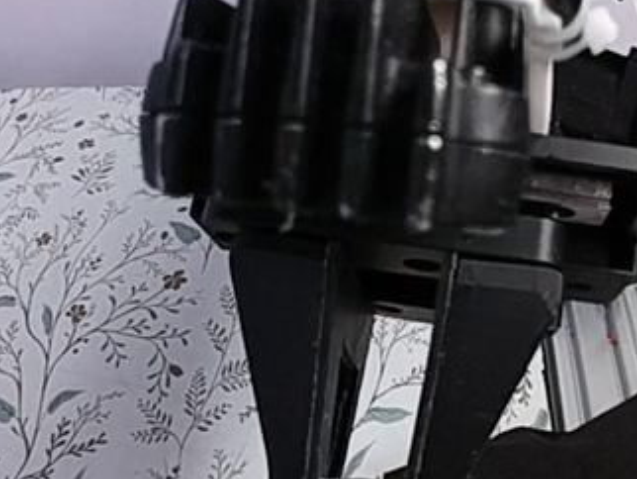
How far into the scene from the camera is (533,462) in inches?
11.84

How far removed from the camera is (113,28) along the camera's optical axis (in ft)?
2.267

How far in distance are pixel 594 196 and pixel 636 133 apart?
342mm

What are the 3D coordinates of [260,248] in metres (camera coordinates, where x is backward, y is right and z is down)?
(-0.130, -0.011, 0.002)

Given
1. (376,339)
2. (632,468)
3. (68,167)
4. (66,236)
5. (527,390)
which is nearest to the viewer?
(632,468)

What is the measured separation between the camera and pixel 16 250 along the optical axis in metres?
0.506

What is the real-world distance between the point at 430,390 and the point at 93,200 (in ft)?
1.566

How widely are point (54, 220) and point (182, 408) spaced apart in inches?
8.65

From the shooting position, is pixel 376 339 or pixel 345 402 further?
pixel 376 339

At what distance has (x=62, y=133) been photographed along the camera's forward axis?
0.621 m

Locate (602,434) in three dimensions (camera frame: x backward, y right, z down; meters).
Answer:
(-0.313, 0.144, 0.100)

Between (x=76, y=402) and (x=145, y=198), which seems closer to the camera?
(x=76, y=402)

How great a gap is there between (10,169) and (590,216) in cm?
57.3

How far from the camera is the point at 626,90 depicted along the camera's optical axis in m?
0.398

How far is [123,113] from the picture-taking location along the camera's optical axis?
638mm

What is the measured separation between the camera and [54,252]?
50.4 cm

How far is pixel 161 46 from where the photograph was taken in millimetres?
703

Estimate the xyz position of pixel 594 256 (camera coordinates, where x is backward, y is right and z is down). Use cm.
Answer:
(-13.0, 5.6, 0.4)

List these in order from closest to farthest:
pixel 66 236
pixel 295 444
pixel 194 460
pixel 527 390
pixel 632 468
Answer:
pixel 295 444, pixel 632 468, pixel 194 460, pixel 527 390, pixel 66 236

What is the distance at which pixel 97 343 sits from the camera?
1.441ft

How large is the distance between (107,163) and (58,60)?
22.9cm

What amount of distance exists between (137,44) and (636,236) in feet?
2.201

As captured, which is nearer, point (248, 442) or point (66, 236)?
point (248, 442)
